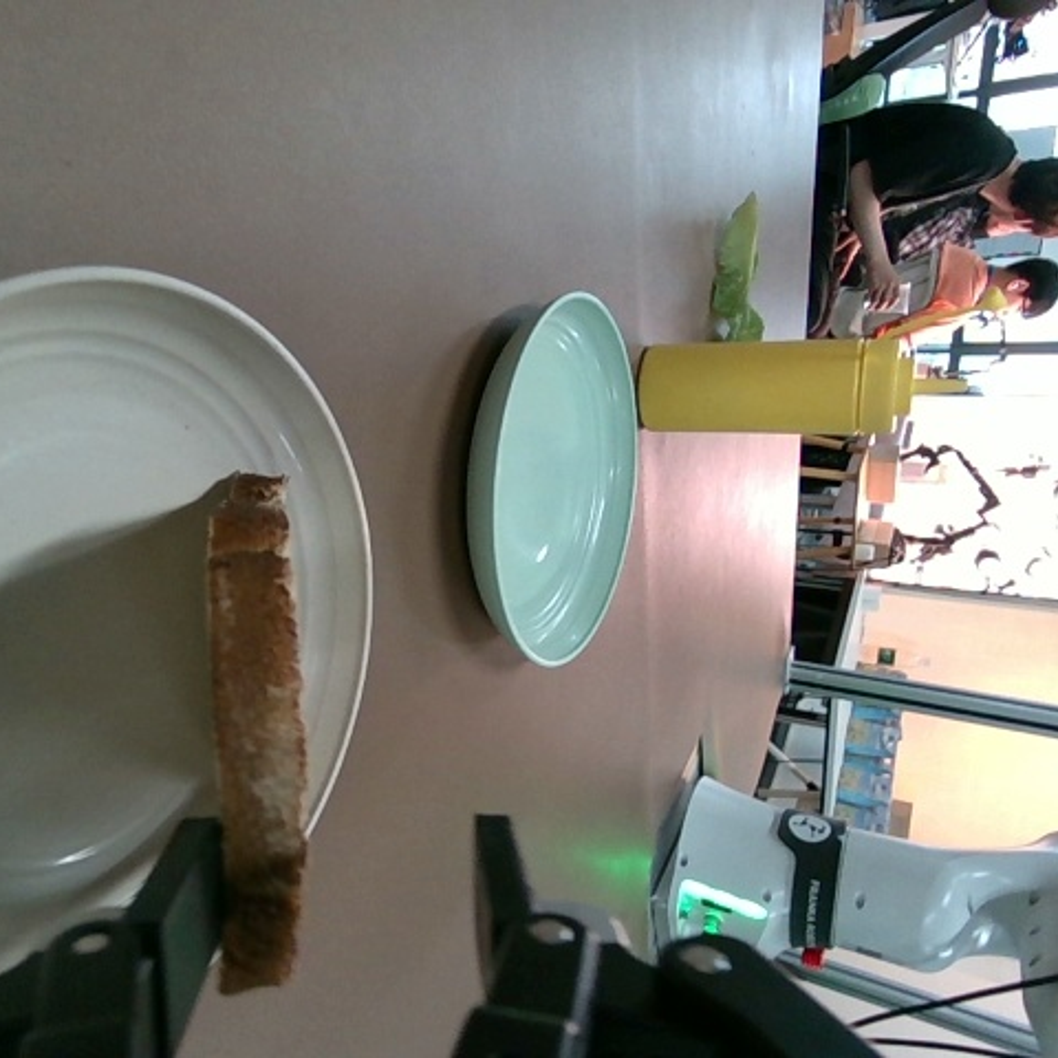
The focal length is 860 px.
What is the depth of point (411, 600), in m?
0.386
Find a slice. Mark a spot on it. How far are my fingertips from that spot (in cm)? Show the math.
Where the fingertips would meet: at (350, 861), depth ≈ 16.4 cm
Slice: at (258, 706), depth ≈ 15.6 cm
Forward = object depth - fingertip depth = 15.6 - 16.4 = -0.8 cm
Right of the fingertips ≈ -1.6 cm
Down from the fingertips ≈ -3.1 cm
Straight-line distance = √(forward² + right² + down²) = √((-0.8)² + (-1.6)² + (-3.1)²) = 3.6 cm
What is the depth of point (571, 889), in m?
0.613
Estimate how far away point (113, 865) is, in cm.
24.4
